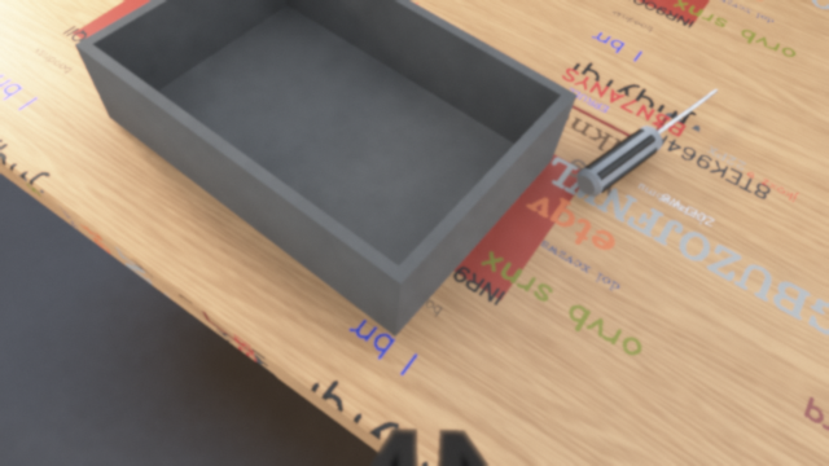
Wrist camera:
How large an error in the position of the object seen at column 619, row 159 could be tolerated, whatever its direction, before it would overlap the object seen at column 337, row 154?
22 millimeters
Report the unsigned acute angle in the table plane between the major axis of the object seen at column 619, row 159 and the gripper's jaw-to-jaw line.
40°
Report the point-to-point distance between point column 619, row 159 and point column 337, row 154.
197 millimeters
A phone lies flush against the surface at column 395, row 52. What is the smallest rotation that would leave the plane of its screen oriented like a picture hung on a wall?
0°
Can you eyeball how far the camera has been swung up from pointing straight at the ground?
33°
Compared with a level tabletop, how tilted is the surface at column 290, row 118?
0°
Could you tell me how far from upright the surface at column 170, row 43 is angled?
0°
